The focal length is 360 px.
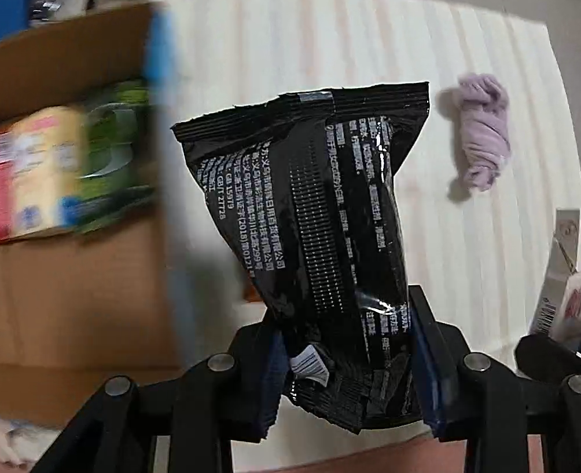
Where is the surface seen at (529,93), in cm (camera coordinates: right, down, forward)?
(28.3, -16.9, 32.7)

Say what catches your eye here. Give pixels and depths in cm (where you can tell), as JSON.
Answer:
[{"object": "black packet", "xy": [320, 225], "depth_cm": 9.3}, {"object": "striped table", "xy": [488, 51], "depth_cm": 32.1}, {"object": "cardboard box", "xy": [25, 259]}, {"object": "purple cloth", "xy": [482, 138], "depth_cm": 28.7}]

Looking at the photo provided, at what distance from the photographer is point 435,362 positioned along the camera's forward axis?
75mm

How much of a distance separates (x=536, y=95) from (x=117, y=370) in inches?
21.29

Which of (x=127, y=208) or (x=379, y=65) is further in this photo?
(x=379, y=65)

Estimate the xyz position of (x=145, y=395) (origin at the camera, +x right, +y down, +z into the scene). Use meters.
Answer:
(-0.035, 0.037, 0.072)

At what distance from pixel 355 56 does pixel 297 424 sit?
13.92 inches

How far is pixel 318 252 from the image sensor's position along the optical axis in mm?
94

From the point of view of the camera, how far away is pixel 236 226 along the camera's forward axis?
9.9 cm

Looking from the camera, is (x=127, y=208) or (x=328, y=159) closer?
(x=328, y=159)

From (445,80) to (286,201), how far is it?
0.311 meters

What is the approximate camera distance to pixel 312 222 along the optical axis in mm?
94

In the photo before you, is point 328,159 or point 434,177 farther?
point 434,177

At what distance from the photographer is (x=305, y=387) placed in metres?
0.103

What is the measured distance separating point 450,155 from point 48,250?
0.394 meters

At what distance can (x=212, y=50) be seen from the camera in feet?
0.954

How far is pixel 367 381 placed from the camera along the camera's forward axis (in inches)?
3.77

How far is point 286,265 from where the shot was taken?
0.315 feet
